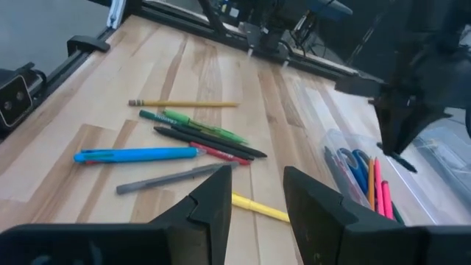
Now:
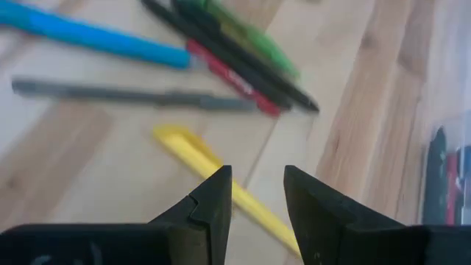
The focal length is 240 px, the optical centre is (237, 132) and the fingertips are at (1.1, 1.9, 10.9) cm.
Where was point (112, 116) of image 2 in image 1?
[172, 191]
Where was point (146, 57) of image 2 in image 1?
[176, 156]
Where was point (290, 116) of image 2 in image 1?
[255, 163]
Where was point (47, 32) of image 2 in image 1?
[121, 159]
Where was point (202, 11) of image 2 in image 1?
[188, 127]
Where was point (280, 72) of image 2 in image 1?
[239, 144]
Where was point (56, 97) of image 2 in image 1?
[139, 191]
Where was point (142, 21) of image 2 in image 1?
[161, 141]
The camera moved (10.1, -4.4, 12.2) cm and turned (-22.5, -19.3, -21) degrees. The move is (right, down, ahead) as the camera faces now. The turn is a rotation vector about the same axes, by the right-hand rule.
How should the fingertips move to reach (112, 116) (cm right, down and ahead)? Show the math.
Match in image 1: (172, 191)
Lens distortion: small
Without the rotation = (172, 191) rotated by (22.5, 19.3, 21) degrees = (255, 85)
Parallax in x = 255 - 112 = 143 px
Pixels from centre = 255 - 237 = 18 px
Depth = (focal length * move right - pixels from centre * move ahead) / parallax = (240 * 10.1 - 18 * 12.2) / 143 = (2424 - 219.6) / 143 = 2204.4 / 143 = 15.4 cm
Right of the camera = (x - centre x) * depth / focal length = (112 - 237) * 15.4 / 240 = -8.0 cm
Down from the camera = (y - centre y) * depth / focal length = (116 - 132) * 15.4 / 240 = -1.0 cm
From the fingertips = (right, down, depth) - fingertips = (-8.0, -1.0, 15.4) - (1.1, 1.9, 10.9) = (-9.1, -2.9, 4.5) cm
Between the fingers? no
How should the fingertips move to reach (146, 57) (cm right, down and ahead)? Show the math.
Match in image 1: (176, 156)
Lens distortion: small
Without the rotation = (176, 156) rotated by (22.5, 19.3, 21) degrees = (270, 52)
Parallax in x = 270 - 146 = 124 px
Pixels from centre = 270 - 237 = 33 px
Depth = (focal length * move right - pixels from centre * move ahead) / parallax = (240 * 10.1 - 33 * 12.2) / 124 = (2424 - 402.6) / 124 = 2021.4 / 124 = 16.3 cm
Right of the camera = (x - centre x) * depth / focal length = (146 - 237) * 16.3 / 240 = -6.2 cm
Down from the camera = (y - centre y) * depth / focal length = (57 - 132) * 16.3 / 240 = -5.1 cm
From the fingertips = (right, down, depth) - fingertips = (-6.2, -5.1, 16.3) - (1.1, 1.9, 10.9) = (-7.3, -7.0, 5.4) cm
Between the fingers? no
